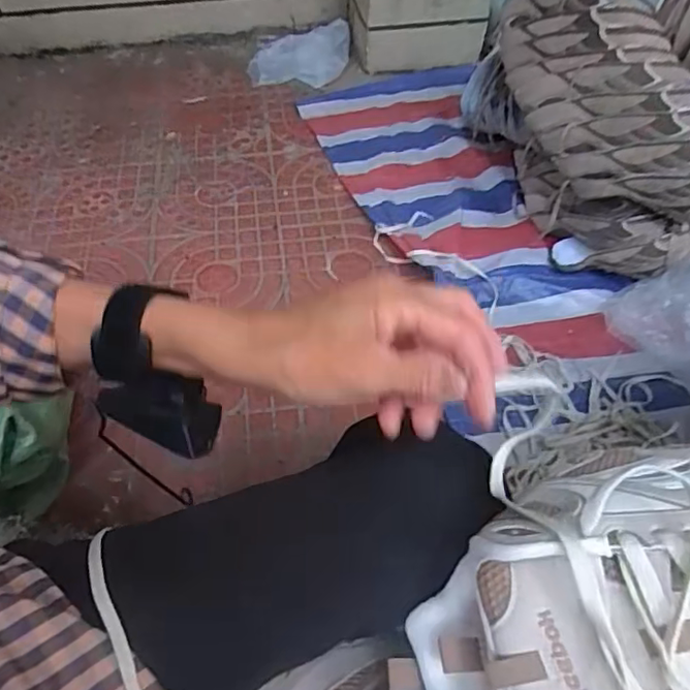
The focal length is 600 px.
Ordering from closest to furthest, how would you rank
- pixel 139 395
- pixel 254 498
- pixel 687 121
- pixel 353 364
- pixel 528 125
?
1. pixel 353 364
2. pixel 139 395
3. pixel 254 498
4. pixel 687 121
5. pixel 528 125

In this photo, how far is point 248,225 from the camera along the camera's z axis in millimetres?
1173

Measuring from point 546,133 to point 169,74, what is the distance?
3.384 ft

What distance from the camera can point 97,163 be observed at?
126.5 centimetres

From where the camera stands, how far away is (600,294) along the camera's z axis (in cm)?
103.5

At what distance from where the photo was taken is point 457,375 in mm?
282

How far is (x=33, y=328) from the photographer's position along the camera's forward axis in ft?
0.944

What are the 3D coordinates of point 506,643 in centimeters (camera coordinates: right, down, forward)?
(6.9, 13.1, 27.6)

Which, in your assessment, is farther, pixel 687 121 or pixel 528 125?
pixel 528 125

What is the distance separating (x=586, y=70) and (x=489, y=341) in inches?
29.91

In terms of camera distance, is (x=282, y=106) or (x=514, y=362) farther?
(x=282, y=106)

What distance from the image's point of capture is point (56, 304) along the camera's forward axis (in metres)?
0.290

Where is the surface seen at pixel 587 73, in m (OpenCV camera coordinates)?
(0.347, -0.398, 0.886)

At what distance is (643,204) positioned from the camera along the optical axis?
3.040ft

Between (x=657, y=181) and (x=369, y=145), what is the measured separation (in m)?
0.612

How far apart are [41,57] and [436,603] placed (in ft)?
5.595

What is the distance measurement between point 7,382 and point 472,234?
3.198 feet

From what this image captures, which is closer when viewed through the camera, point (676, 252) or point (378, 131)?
point (676, 252)

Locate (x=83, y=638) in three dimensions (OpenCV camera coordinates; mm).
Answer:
(-150, 165, 332)

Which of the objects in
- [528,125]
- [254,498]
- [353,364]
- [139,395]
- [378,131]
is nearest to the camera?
[353,364]

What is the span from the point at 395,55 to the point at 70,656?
1.425 meters

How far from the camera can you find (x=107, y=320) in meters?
0.292

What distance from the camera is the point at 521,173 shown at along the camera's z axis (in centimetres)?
112.6
